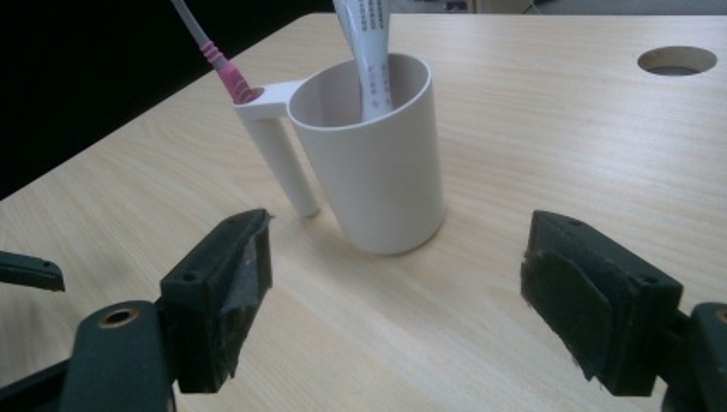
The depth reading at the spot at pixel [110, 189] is 388 mm.
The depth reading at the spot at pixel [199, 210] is 321 mm.
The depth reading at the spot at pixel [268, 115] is 209 mm.
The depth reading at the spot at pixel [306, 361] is 201 mm.
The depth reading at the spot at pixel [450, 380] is 175 mm.
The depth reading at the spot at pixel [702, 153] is 228 mm.
